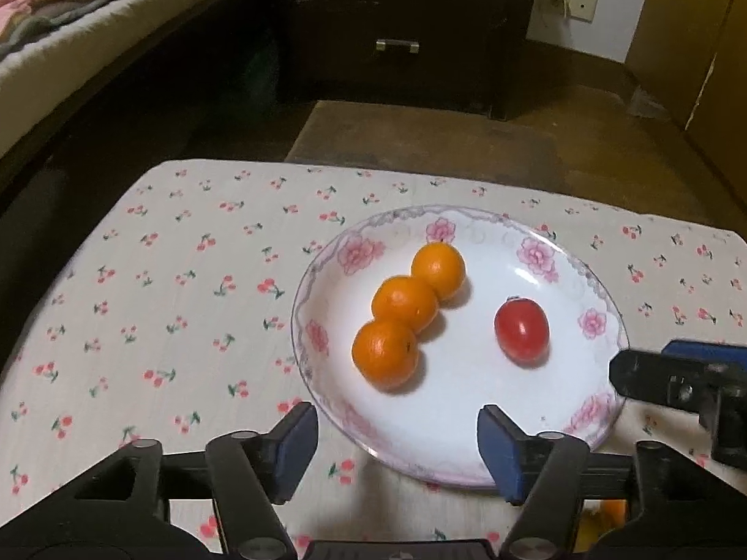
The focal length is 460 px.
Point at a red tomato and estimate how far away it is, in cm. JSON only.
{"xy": [518, 322], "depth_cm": 24.4}
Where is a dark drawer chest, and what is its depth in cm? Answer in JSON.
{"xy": [406, 2], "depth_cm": 80.8}
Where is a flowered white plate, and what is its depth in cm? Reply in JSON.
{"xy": [420, 430], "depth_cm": 22.5}
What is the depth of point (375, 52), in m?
0.901
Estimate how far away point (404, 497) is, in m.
0.209
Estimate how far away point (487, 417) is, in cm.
13.3
